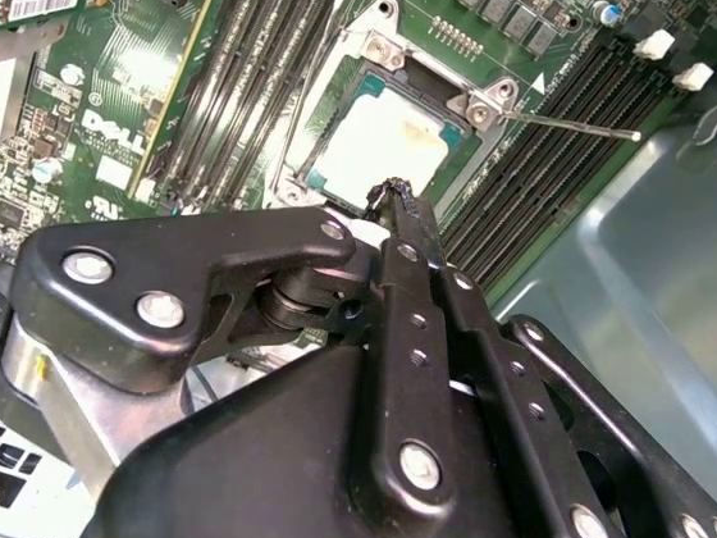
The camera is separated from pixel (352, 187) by 8 in.
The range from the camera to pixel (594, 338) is 7 in.
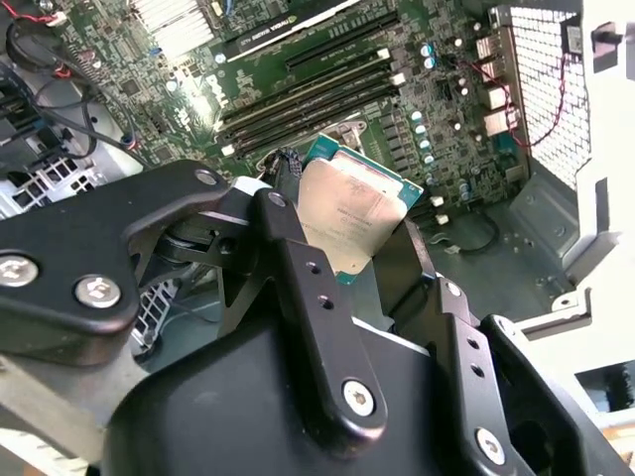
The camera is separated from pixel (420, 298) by 5 in.
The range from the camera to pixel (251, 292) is 4 in.
